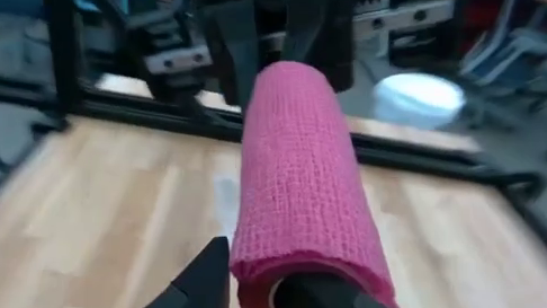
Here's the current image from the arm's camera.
Is the separation between the pink bandage roll at (306, 231) and the tool tip below 1 centimeter?
A) No
B) Yes
Answer:
A
